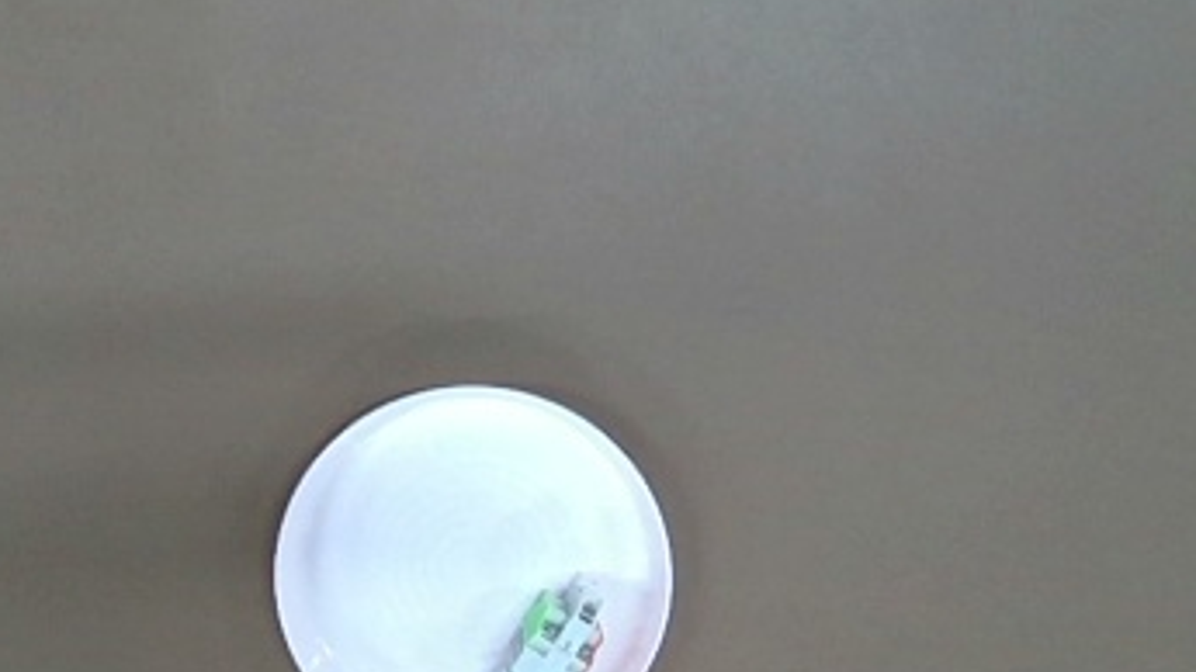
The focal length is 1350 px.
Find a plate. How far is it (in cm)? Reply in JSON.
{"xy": [466, 497], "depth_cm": 62.9}
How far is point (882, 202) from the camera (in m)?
0.61
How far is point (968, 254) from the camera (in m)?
0.61
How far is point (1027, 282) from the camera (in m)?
0.62
